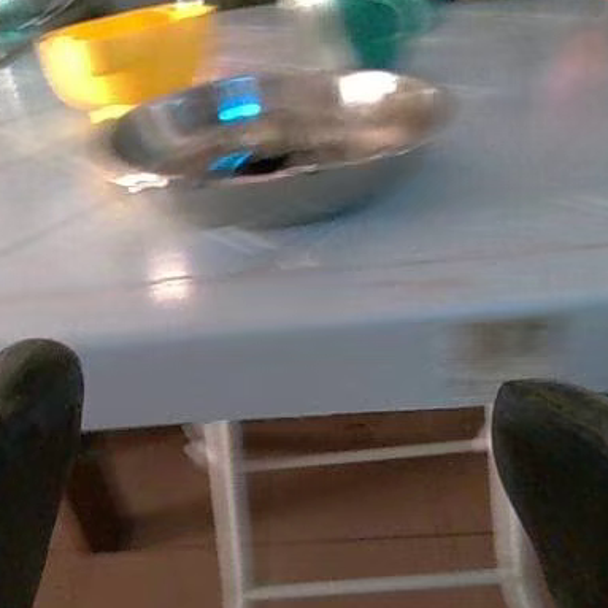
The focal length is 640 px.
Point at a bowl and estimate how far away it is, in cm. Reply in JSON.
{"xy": [127, 57], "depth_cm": 38.1}
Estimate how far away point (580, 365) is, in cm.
22.0
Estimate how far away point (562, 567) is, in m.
0.082
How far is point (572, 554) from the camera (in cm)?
8.0
